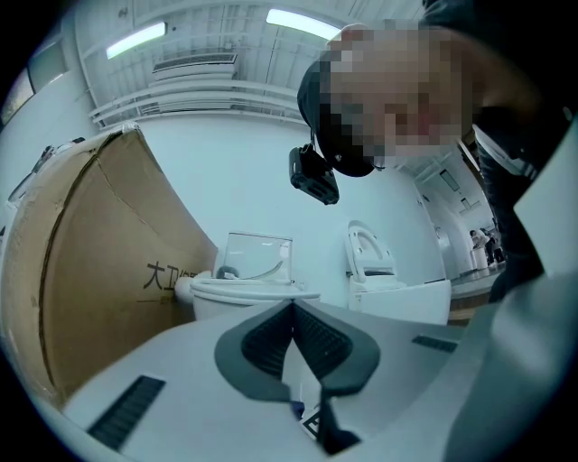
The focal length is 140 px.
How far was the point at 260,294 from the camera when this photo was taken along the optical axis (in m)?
0.214

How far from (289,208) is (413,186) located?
285.3 cm

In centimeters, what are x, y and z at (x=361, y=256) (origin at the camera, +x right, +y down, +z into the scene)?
(49.4, 16.8, 85.3)

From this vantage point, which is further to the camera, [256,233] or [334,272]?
[334,272]

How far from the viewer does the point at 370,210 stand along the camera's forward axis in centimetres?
139.3

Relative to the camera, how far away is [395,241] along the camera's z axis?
52.25 inches

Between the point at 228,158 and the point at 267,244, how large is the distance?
101.4 cm

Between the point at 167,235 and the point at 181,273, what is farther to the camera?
the point at 181,273

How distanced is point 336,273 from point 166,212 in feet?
3.439

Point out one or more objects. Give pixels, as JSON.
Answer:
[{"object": "toilet", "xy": [244, 290]}]

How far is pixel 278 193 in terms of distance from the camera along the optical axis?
3.733ft

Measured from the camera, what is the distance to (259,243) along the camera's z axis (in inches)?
28.15

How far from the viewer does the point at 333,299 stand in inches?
35.72

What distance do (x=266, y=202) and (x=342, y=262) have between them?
77.4 centimetres

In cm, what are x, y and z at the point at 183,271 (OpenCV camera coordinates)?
(-38.2, 14.3, 41.7)

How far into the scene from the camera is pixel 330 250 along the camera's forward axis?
1052 mm

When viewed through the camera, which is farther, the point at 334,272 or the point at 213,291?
the point at 334,272

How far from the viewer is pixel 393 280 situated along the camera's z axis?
795 millimetres
